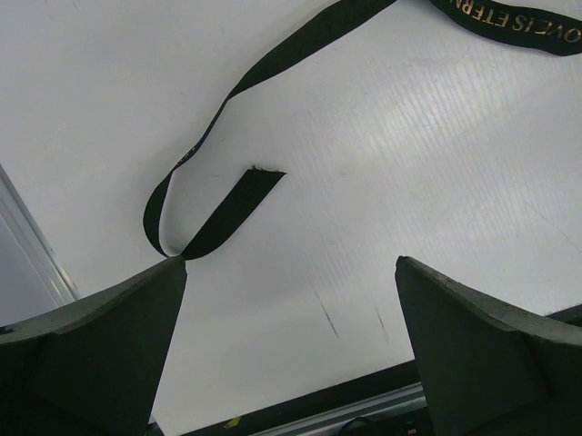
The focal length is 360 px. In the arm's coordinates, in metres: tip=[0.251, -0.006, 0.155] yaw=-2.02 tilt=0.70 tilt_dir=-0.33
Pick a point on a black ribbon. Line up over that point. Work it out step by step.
Black ribbon: pixel (528, 27)
Spot straight below the gripper: (309, 210)
Offset right in the picture ≈ 0.150 m
Offset up in the picture ≈ 0.130 m
Picture right, in the arm's axes = (cos(yaw), sin(yaw)) = (cos(-2.02), sin(-2.02)) = (-0.434, -0.901)
Picture up, in the arm's axes = (-sin(yaw), cos(yaw)) = (0.901, -0.434)
Move = offset right × picture right + offset up × picture up = 0.150 × (-0.434, -0.901) + 0.130 × (0.901, -0.434) = (0.052, -0.192) m
New position = tip + move = (0.251, -0.006) + (0.052, -0.192) = (0.303, -0.198) m
Length of the move = √(0.052² + (-0.192)²) = 0.199 m
Lined up already (within 0.02 m)? 0.199 ≥ 0.02, so no
